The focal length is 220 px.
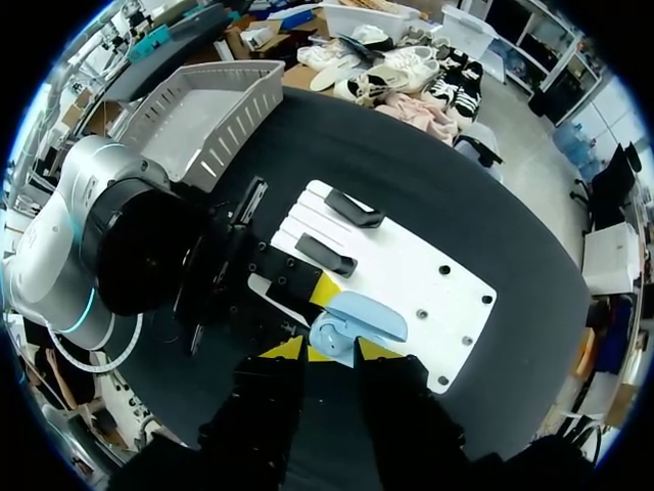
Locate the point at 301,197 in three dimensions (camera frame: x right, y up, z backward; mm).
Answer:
(-37, 74, -262)

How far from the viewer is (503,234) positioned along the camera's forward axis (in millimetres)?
251

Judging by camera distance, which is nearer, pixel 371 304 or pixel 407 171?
pixel 371 304

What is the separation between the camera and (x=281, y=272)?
0.125m

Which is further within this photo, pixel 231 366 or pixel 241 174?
pixel 241 174

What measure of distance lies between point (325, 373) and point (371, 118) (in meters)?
0.375

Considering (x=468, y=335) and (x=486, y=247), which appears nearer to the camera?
(x=468, y=335)

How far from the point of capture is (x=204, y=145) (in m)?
0.211

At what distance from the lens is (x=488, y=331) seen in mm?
232

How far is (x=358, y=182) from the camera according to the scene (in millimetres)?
270

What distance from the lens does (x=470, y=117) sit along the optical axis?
494 mm

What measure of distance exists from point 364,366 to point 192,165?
27.8 cm

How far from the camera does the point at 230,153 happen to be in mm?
274

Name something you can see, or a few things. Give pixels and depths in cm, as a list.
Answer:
- white plate [409,268]: 24.4 cm
- case [355,322]: 11.4 cm

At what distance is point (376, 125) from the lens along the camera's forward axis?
28.4 centimetres

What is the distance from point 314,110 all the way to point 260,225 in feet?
0.691

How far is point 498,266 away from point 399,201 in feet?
0.582

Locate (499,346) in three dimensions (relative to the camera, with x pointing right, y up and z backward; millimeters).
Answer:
(248, -132, -227)
